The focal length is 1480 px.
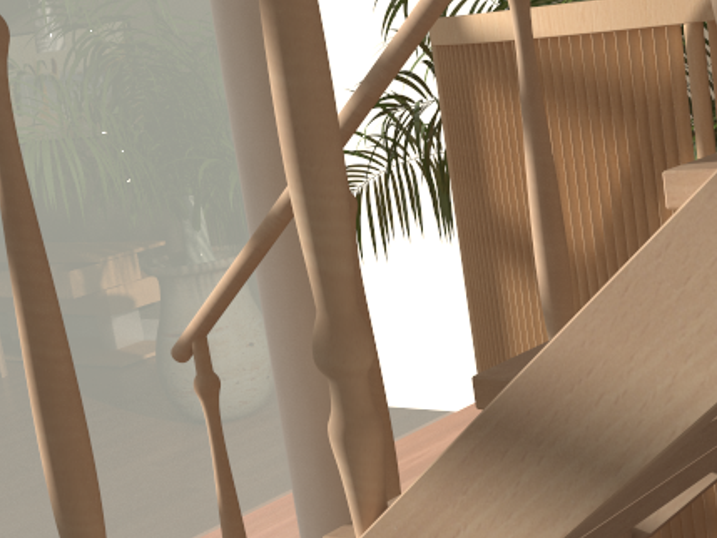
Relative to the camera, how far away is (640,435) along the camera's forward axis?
108 cm

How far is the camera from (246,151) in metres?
3.00

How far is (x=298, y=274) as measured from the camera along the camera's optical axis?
301 cm

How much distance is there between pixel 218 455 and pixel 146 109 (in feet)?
7.56

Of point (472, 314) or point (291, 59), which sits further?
point (472, 314)

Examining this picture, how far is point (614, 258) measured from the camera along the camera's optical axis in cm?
241

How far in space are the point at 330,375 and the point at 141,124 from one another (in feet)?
12.4

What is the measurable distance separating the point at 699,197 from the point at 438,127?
146 inches

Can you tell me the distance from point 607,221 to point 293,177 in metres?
1.23

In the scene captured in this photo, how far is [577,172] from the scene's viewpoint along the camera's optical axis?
2.43 meters

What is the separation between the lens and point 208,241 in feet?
17.0

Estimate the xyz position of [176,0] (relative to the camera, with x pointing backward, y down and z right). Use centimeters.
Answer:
(-507, -90, -60)

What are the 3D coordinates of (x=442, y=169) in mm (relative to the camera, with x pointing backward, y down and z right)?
(-4709, -315, 267)

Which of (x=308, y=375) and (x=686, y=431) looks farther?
(x=308, y=375)

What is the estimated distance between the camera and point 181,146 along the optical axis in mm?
5091

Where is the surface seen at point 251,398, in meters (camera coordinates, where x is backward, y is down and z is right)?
(-5.33, 0.46, -0.38)

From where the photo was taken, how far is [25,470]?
463cm

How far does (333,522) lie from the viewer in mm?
3101

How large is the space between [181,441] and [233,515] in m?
2.21

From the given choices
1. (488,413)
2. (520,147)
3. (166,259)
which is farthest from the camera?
(166,259)

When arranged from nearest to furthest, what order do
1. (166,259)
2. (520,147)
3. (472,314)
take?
(520,147)
(472,314)
(166,259)

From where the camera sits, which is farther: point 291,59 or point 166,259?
point 166,259

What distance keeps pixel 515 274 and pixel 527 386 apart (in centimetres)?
153
